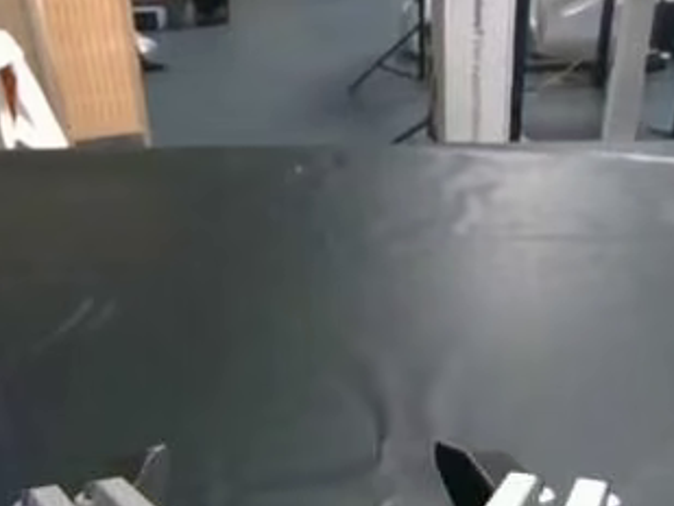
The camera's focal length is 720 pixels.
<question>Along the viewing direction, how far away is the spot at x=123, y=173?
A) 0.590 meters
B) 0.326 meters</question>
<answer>A</answer>
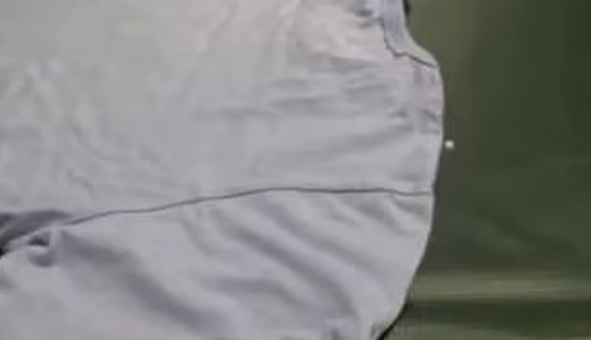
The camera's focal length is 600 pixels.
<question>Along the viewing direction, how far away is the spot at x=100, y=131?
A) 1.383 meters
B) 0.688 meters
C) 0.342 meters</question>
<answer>C</answer>
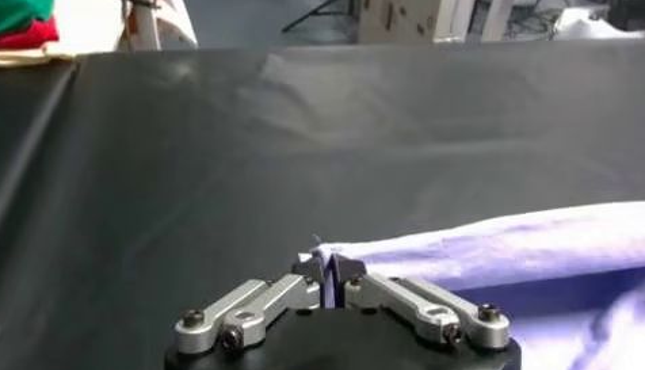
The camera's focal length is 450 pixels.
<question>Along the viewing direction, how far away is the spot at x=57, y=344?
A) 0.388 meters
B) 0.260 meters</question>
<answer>B</answer>
